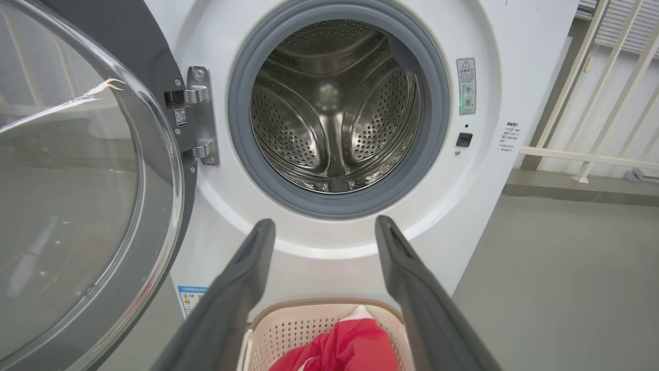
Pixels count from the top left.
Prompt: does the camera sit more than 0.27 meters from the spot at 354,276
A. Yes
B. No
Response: A.

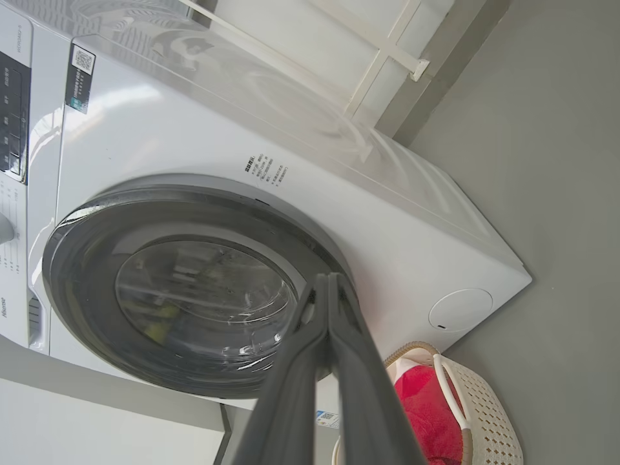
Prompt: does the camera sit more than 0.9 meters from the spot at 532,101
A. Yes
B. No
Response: B.

